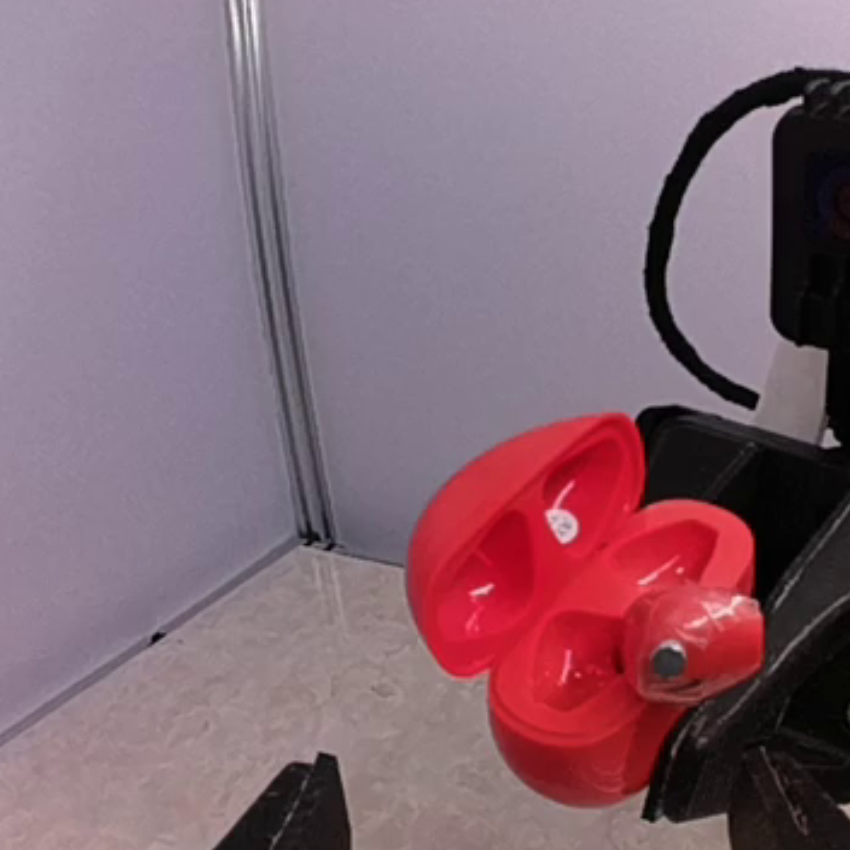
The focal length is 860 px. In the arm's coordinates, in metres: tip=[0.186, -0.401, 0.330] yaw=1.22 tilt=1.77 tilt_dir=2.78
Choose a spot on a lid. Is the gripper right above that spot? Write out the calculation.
Lid: at (532, 508)
Spot straight below the gripper: (537, 798)
Offset right in the picture ≈ 0.002 m
Offset up in the picture ≈ 0.027 m
Picture right, in the arm's axes = (cos(yaw), sin(yaw)) = (cos(1.22), sin(1.22)) = (0.344, 0.939)
Picture up, in the arm's axes = (-sin(yaw), cos(yaw)) = (-0.939, 0.344)
Move = offset right × picture right + offset up × picture up = 0.002 × (0.344, 0.939) + 0.027 × (-0.939, 0.344) = (-0.025, 0.011) m
New position = tip + move = (0.186, -0.401) + (-0.025, 0.011) = (0.161, -0.390) m
Distance to move = √((-0.025)² + 0.011²) = 0.027 m
Lined up (within 0.02 m)? 0.027 ≥ 0.02, so no
